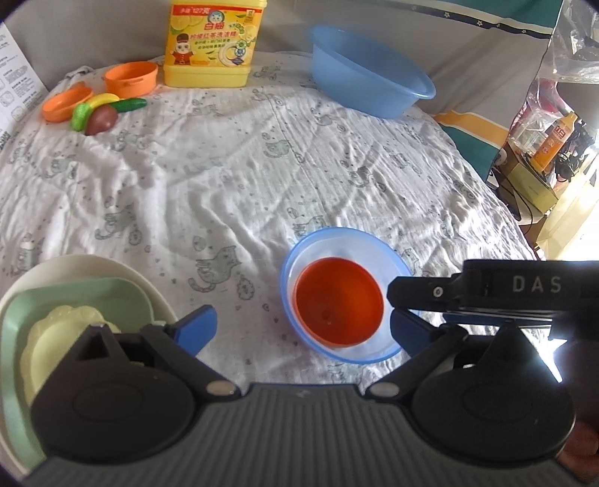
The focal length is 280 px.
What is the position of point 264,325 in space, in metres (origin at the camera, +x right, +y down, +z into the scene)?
(-0.027, 0.062, 0.195)

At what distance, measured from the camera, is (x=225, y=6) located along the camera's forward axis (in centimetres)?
28.8

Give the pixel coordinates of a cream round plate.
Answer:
(124, 270)

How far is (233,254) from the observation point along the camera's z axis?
8.75 inches

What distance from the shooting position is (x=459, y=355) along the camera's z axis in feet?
0.253

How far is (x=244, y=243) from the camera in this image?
23.3 centimetres

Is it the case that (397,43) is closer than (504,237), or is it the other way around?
(504,237)

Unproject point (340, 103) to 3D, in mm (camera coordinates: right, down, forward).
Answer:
(70, -249, 458)

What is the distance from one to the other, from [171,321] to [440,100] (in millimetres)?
779

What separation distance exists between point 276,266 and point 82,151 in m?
0.275

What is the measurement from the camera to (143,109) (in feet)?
1.039

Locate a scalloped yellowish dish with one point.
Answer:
(63, 337)

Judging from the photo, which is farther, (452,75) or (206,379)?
(452,75)

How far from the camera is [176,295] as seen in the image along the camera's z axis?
0.618 ft

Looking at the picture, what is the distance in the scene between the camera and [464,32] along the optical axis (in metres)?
0.456

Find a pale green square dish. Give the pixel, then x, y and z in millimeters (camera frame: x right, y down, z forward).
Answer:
(75, 304), at (-166, 47, 150)

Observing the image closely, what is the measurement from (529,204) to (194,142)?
34.25 inches

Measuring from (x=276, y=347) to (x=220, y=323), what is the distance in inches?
1.72

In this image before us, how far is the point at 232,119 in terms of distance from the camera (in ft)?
1.133

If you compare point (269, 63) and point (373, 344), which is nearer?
point (373, 344)
